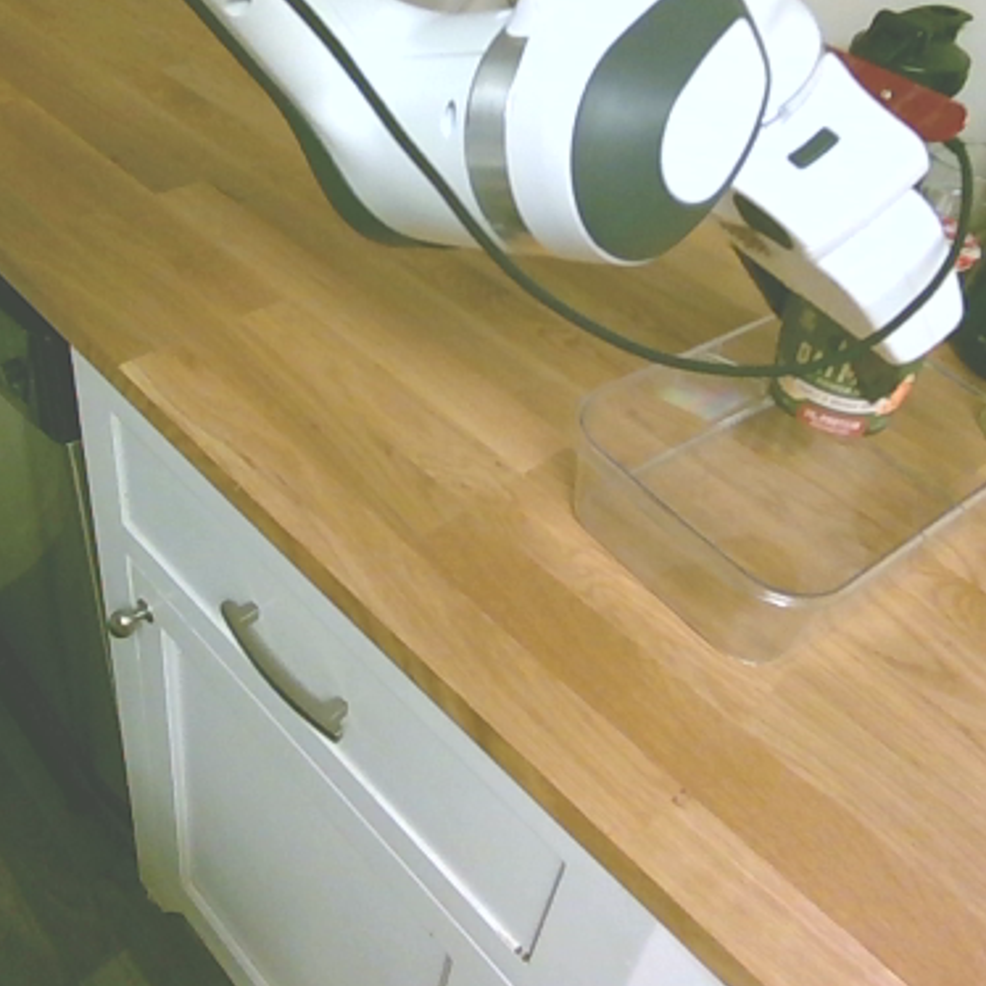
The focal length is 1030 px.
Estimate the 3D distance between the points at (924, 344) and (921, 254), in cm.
4.6
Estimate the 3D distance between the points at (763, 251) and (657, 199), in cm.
19.4
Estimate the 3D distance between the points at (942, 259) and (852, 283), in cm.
4.0
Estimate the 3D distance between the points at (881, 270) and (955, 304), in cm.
4.6
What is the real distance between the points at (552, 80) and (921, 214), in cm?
17.9
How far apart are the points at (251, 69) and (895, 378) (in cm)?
37.7
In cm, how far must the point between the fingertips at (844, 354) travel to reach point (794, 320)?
3.5
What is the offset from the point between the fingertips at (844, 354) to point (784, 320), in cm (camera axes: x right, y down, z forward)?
-2.9, -2.0, 1.6
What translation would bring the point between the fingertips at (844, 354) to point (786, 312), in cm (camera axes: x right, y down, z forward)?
-3.0, -2.5, 1.0
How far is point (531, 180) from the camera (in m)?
0.356
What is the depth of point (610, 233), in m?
0.356
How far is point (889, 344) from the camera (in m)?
0.443
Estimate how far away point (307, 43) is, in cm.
38.7
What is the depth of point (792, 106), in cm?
42.2
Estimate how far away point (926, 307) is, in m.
0.436
